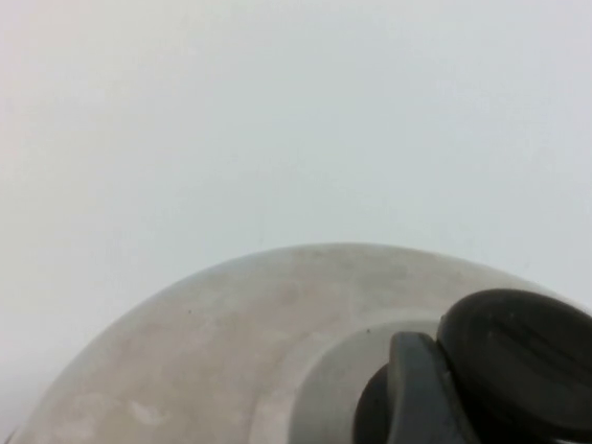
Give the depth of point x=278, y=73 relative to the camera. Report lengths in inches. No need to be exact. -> 18 in.
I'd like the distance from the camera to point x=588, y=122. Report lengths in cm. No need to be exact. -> 54 cm.
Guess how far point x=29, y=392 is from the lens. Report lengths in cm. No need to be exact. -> 45 cm.
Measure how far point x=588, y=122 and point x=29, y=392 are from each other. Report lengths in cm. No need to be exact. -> 49 cm.
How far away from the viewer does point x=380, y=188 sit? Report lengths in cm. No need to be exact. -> 51 cm.
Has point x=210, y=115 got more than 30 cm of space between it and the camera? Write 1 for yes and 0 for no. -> 1
